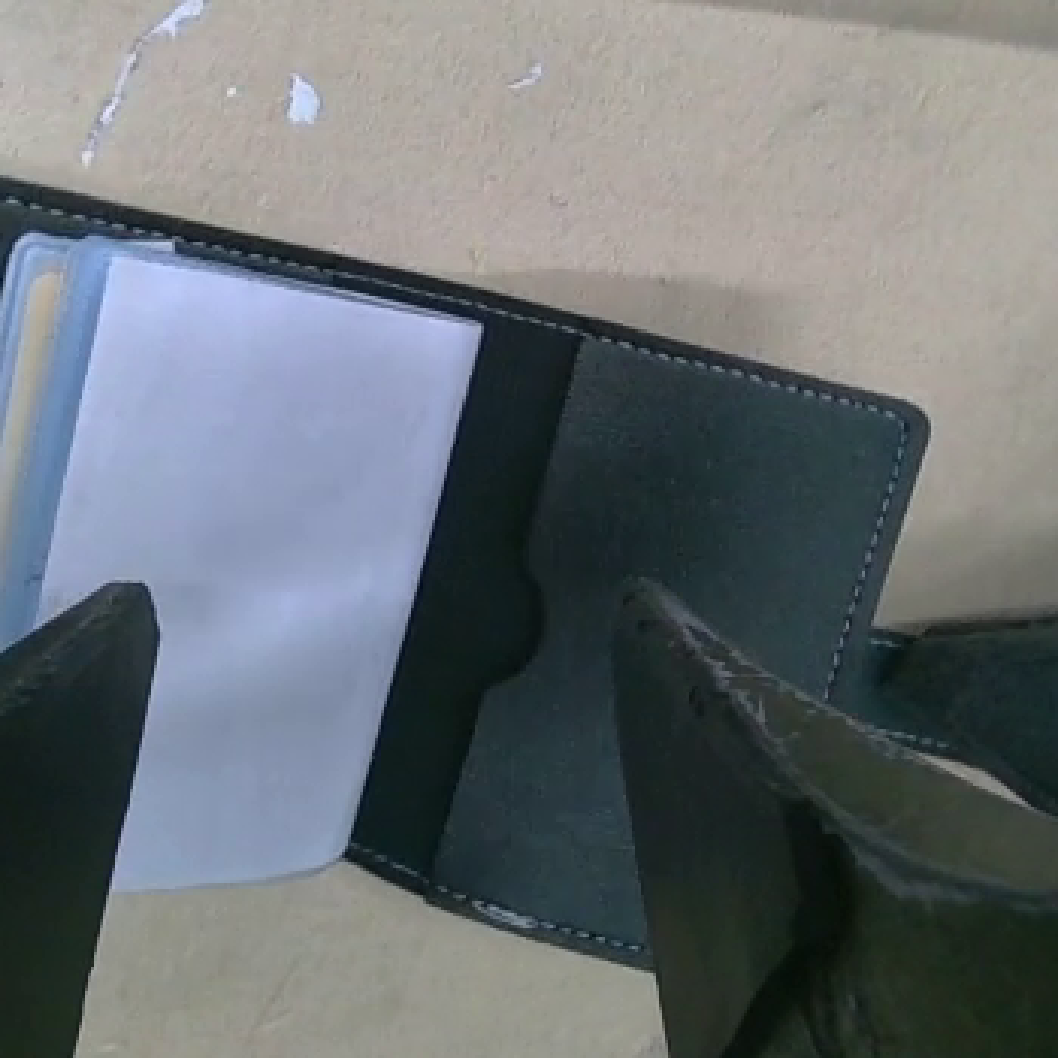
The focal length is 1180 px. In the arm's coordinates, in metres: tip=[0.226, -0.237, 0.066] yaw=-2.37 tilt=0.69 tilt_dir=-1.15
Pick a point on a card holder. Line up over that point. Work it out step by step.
Card holder: at (621, 451)
Going straight down, the gripper lands at: (329, 534)
Gap right in the picture ≈ 0.047 m
Gap up in the picture ≈ 0.010 m
Picture right, in the arm's axes = (cos(yaw), sin(yaw)) = (cos(-2.37), sin(-2.37)) = (-0.717, -0.697)
Picture up, in the arm's axes = (-sin(yaw), cos(yaw)) = (0.697, -0.717)
Move = gap right × picture right + gap up × picture up = 0.047 × (-0.717, -0.697) + 0.010 × (0.697, -0.717) = (-0.027, -0.040) m
Target = tip + move = (0.226, -0.237) + (-0.027, -0.040) = (0.199, -0.277) m
Length of the move = √((-0.027)² + (-0.040)²) = 0.048 m
Already lined up (within 0.02 m)? 0.048 ≥ 0.02, so no
